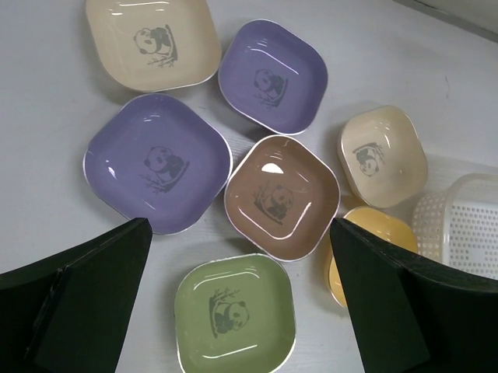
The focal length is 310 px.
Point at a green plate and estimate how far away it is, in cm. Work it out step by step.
Pixel: (234, 306)
Edge pixels: (176, 321), (293, 310)
Span in pixels = √((293 − 176)² + (321 − 310)²) = 118 px
Real span ≈ 14.4 cm
Depth = focal length × real span ÷ span in pixels = 310 × 14.4 ÷ 118 = 37.8 cm
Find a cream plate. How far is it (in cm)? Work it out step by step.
Pixel: (158, 46)
Edge pixels: (96, 45), (219, 45)
Span in pixels = 219 − 96 = 123 px
Real span ≈ 14.4 cm
Depth = focal length × real span ÷ span in pixels = 310 × 14.4 ÷ 123 = 36.3 cm
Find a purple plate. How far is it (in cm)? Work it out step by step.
Pixel: (158, 163)
Edge pixels: (108, 123), (208, 204)
Span in pixels = √((208 − 108)² + (204 − 123)²) = 129 px
Real span ≈ 14.3 cm
Depth = focal length × real span ÷ span in pixels = 310 × 14.3 ÷ 129 = 34.4 cm
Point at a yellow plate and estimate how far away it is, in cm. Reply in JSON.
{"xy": [386, 227], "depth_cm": 45.2}
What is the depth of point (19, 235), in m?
0.32
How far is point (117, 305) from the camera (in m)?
0.12
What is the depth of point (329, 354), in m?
0.42
